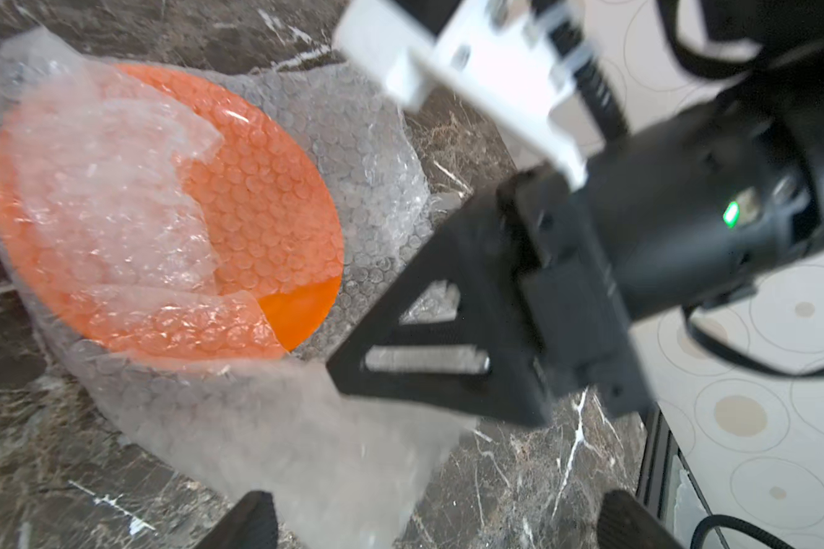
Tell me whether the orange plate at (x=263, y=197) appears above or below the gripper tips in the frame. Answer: above
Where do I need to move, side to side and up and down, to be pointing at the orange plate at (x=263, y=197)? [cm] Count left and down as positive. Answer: (9.8, -1.9)
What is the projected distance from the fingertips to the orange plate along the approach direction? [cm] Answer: 17.1
